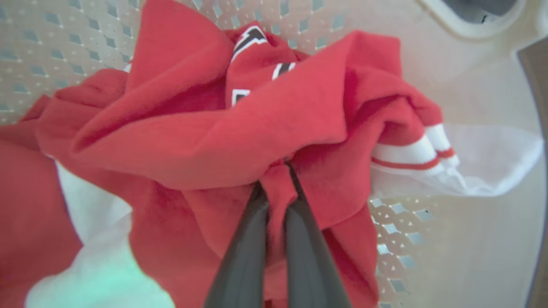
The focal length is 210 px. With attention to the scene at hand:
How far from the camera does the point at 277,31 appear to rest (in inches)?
7.88

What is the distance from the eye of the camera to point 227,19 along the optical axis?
18.7 centimetres

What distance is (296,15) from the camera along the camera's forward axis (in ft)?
0.65

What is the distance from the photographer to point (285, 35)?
0.20m

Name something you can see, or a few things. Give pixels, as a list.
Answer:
- lettering (250, 36)

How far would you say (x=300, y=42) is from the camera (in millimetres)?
207

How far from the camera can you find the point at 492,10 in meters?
0.20

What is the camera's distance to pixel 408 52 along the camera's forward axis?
0.799 feet
